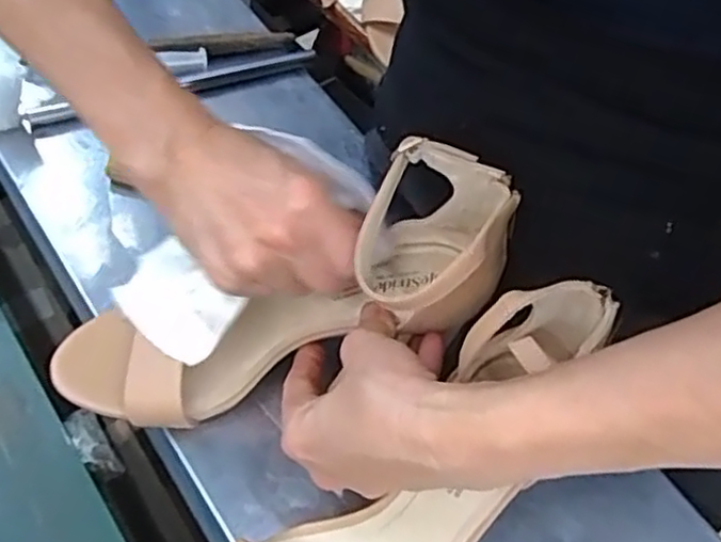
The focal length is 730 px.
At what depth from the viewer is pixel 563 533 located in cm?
40.5

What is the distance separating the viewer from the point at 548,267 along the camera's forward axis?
355 millimetres

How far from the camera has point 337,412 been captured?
0.30 metres

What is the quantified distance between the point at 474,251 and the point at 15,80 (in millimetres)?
337

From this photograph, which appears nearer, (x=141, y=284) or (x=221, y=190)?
(x=221, y=190)

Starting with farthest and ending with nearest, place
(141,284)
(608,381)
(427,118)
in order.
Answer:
(141,284)
(427,118)
(608,381)

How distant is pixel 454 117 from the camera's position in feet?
1.12

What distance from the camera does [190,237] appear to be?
355mm

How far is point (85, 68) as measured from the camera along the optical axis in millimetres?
326

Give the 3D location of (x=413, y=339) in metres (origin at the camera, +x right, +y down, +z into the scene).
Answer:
(0.028, 0.036, 0.382)

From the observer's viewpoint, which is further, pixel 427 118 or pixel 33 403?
pixel 33 403

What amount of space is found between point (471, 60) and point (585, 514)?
0.852 ft

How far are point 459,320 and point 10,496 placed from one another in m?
0.27

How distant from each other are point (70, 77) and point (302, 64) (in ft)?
0.88

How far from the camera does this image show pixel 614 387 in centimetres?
23.6

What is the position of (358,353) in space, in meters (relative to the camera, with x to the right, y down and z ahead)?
(-0.001, 0.035, 0.312)

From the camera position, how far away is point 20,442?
42.8 cm

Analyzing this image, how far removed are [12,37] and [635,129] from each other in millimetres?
265

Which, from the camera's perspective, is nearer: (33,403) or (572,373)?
(572,373)

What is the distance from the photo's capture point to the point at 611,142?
11.92 inches

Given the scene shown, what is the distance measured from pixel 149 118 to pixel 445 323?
0.18m

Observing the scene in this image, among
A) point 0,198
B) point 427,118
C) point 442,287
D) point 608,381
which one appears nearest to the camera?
point 608,381

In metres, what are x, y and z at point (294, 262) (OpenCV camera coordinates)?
(-0.031, -0.004, 0.342)
